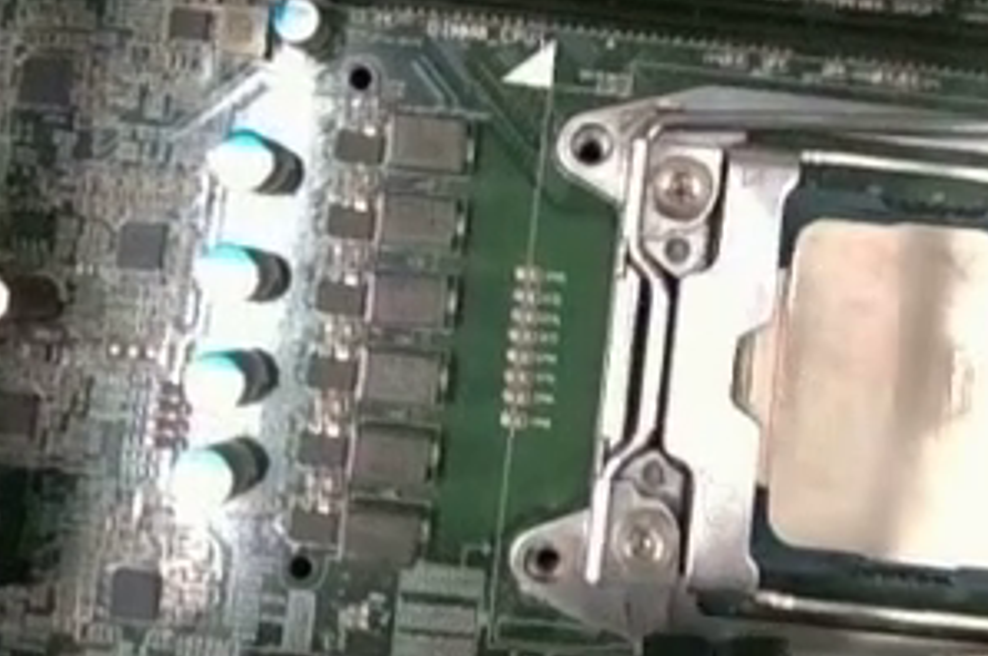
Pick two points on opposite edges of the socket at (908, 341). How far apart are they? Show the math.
True size ≈ 7.2 cm
Edges: (887, 655), (925, 113)
Apparent size = sqrt((925 - 887)^2 + (655 - 113)^2) = 543 px
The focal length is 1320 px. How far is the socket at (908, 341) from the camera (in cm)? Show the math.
Distance = focal length * true size / apparent size = 1320 * 7.2 / 543 = 17.5 cm
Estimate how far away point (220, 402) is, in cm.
16.8
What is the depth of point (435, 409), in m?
0.175
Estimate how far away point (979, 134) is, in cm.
18.0
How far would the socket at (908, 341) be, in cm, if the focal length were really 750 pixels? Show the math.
Distance = focal length * true size / apparent size = 750 * 7.2 / 543 = 9.9 cm
